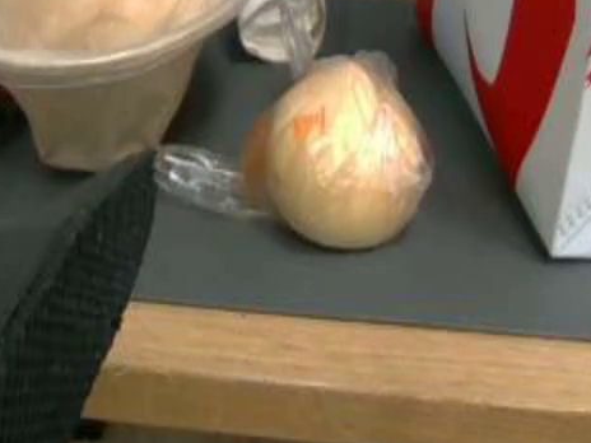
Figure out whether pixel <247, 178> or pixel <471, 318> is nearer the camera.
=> pixel <471, 318>
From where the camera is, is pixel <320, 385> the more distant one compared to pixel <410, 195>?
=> no
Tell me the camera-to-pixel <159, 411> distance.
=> about 24.3 cm
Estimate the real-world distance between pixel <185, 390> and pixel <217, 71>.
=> about 23.9 cm
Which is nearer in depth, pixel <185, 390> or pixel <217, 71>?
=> pixel <185, 390>
